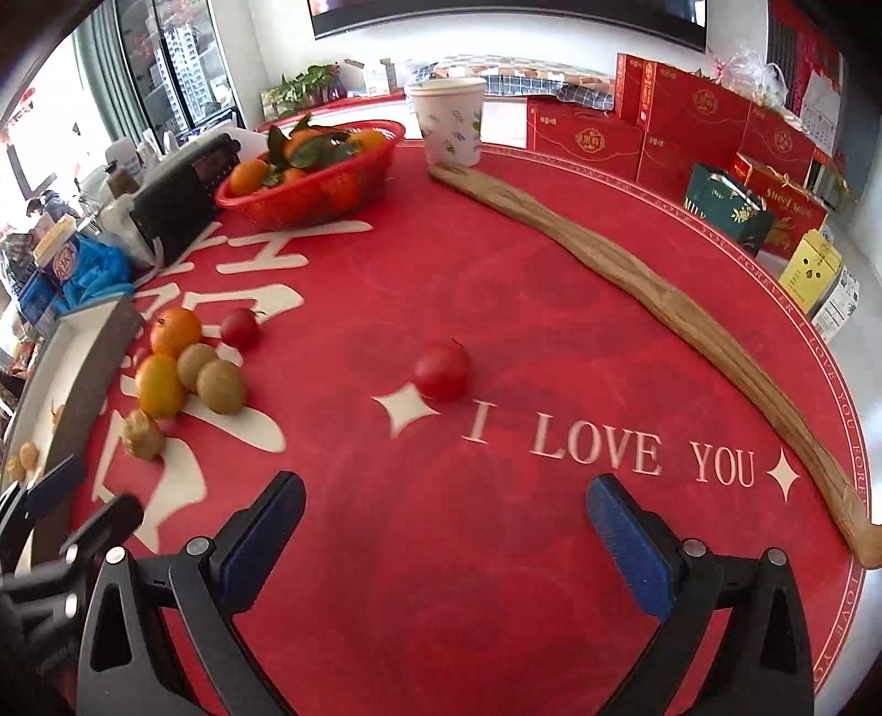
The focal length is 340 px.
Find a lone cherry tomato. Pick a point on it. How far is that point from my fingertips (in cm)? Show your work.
Where the fingertips would meet: at (447, 470), depth ≈ 12.9 cm
Lone cherry tomato: at (442, 370), depth ≈ 13.0 cm
Ahead = object depth - fingertip depth = 13.0 - 12.9 = 0.1 cm
Right of the fingertips ≈ -0.2 cm
Down from the fingertips ≈ -3.9 cm
Total distance = sqrt(ahead^2 + right^2 + down^2) = sqrt(0.1^2 + (-0.2)^2 + (-3.9)^2) = 3.9 cm
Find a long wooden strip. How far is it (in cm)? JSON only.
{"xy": [651, 298], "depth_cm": 15.3}
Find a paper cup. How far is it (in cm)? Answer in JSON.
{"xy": [450, 121], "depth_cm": 22.8}
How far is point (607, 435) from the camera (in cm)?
12.5
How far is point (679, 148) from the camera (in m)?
0.77
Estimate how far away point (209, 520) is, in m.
0.12
